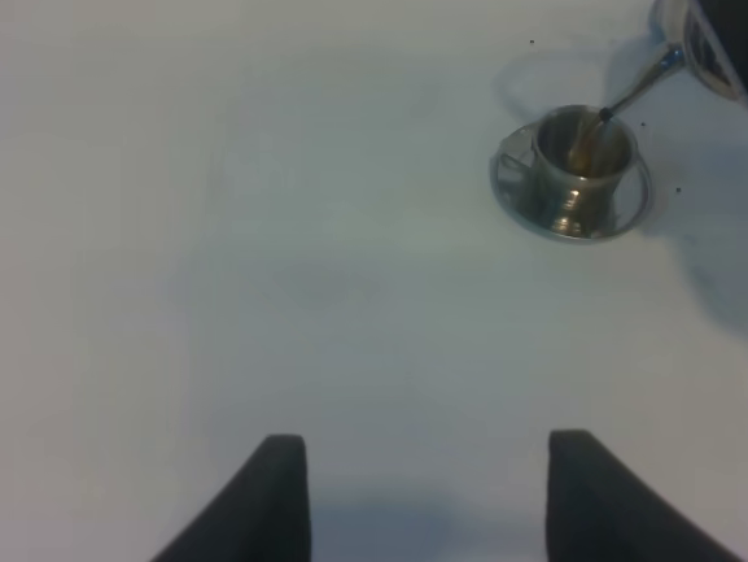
**Question:** find the forward offset of the teacup at (582, 157) from the fingertips along the approach axis
(in centimetres) Reply in plain English.
**Answer:** Close to 26.7 cm.

**Question:** On which side, left or right, of the fingers is the teacup at (582, 157)? Reply in plain English.
**Answer:** Looks like right.

